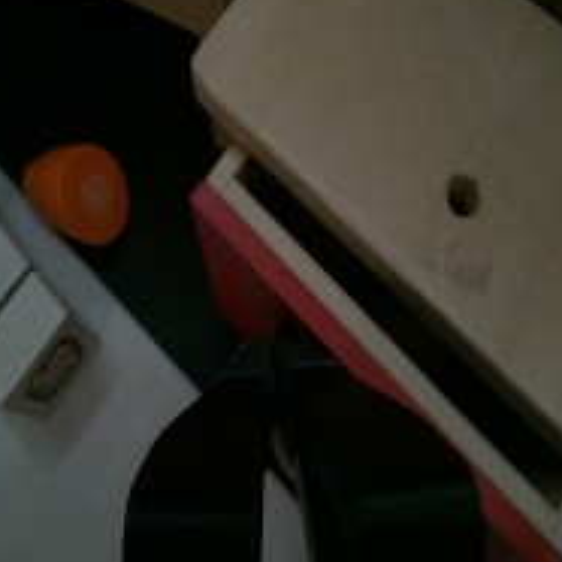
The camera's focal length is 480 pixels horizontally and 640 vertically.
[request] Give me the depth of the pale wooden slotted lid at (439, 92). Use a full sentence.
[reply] The range from the camera to the pale wooden slotted lid at (439, 92) is 4.9 inches.
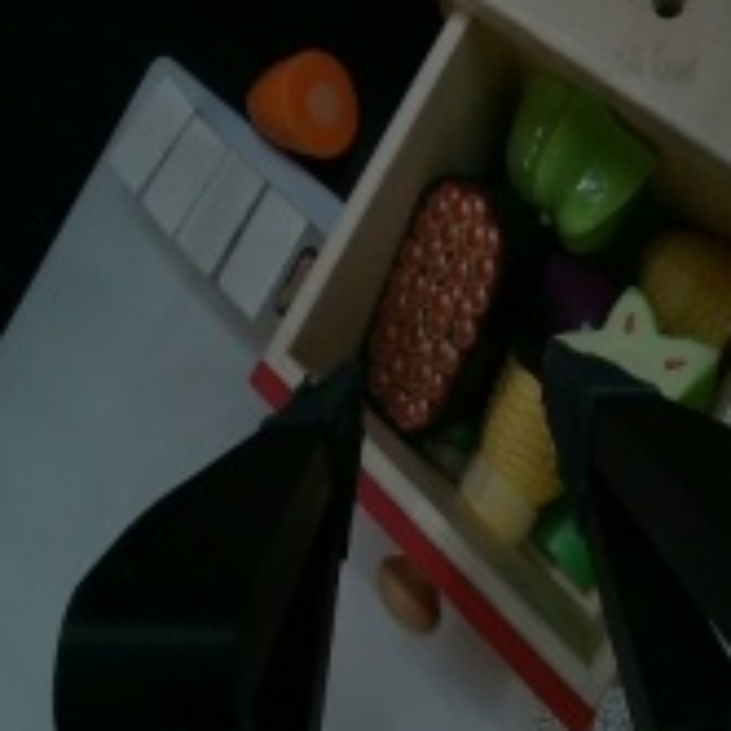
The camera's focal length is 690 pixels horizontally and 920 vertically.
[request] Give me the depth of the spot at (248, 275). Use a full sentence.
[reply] The range from the camera to the spot at (248, 275) is 11.5 inches.
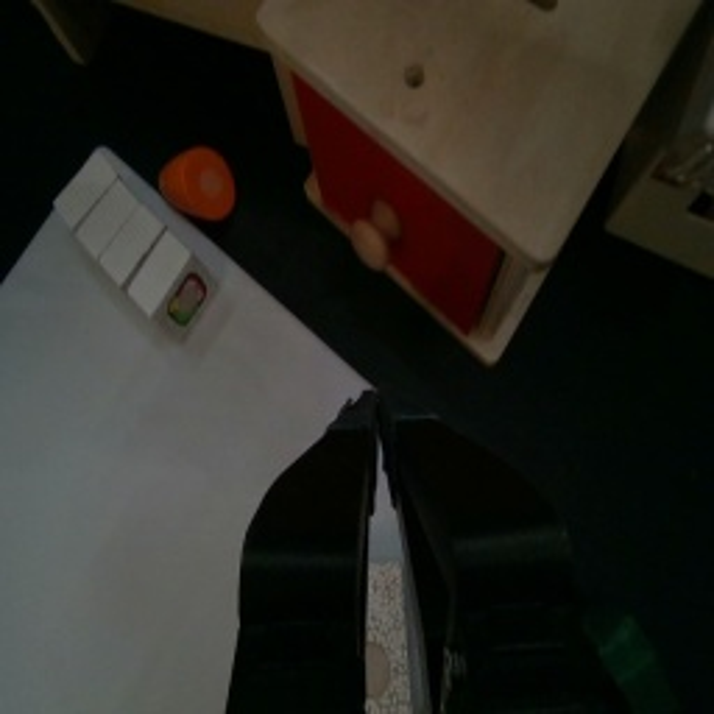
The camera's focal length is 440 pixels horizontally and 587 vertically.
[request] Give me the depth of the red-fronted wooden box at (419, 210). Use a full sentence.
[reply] The range from the camera to the red-fronted wooden box at (419, 210) is 7.9 inches.
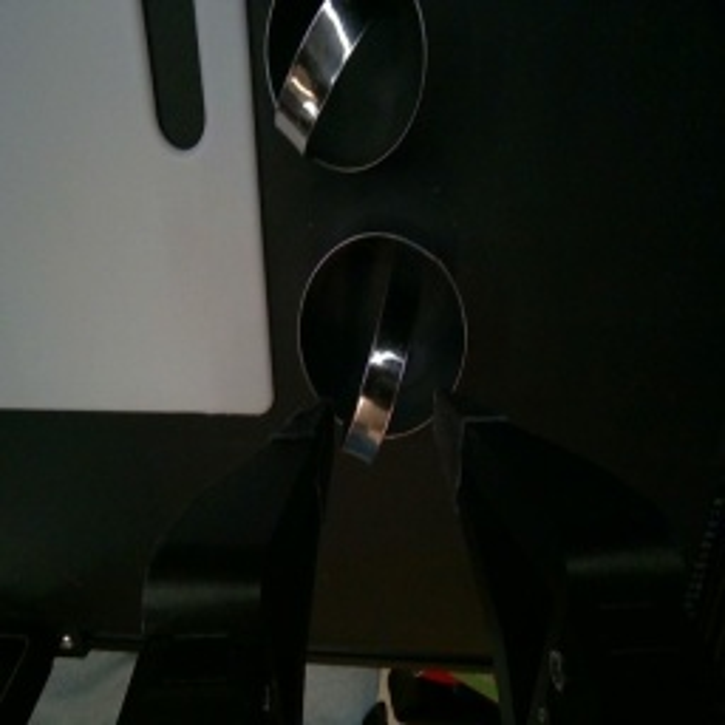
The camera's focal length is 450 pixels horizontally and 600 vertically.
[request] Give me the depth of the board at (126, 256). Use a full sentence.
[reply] The range from the camera to the board at (126, 256) is 8.7 inches.
